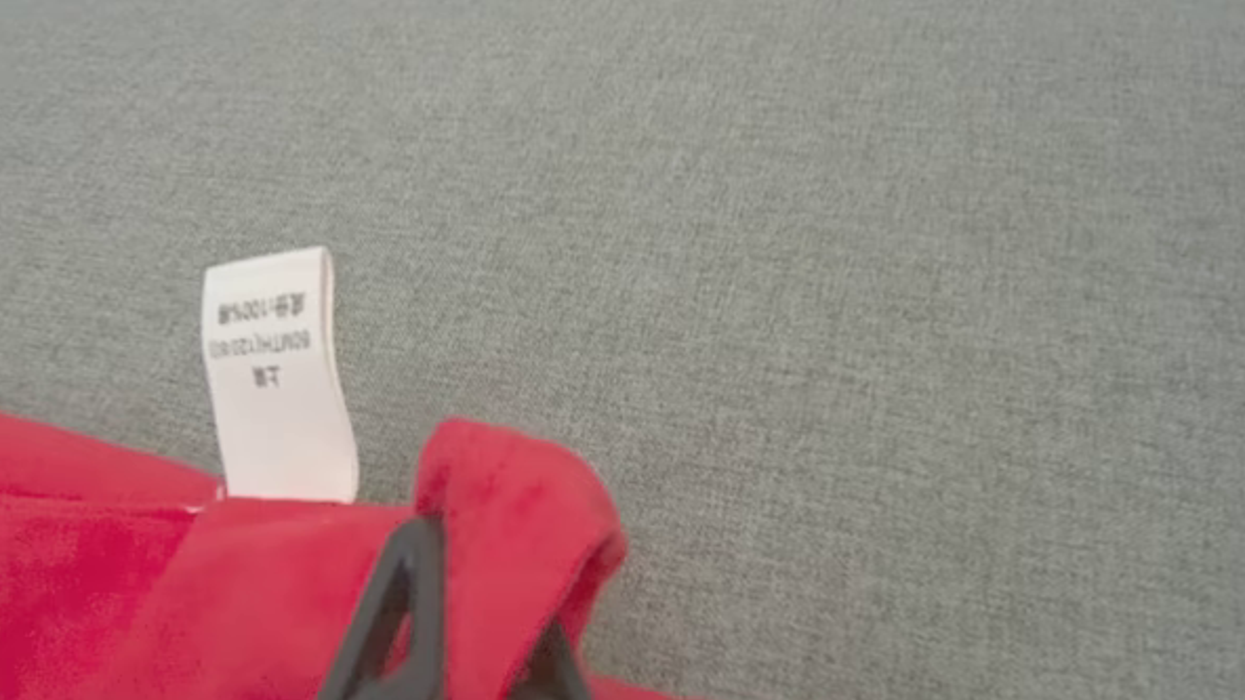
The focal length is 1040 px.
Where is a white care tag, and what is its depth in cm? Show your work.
Location: (266, 316)
Opposite edges: (260, 257), (291, 497)
Size in pixels = √((291 - 260)² + (497 - 257)²) = 242 px
Actual size ≈ 3.1 cm
Depth = focal length × actual size / size in pixels = 1040 × 3.1 / 242 = 13.3 cm
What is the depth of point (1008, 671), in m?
0.145
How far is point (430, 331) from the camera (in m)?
0.206
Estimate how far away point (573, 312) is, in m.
0.203
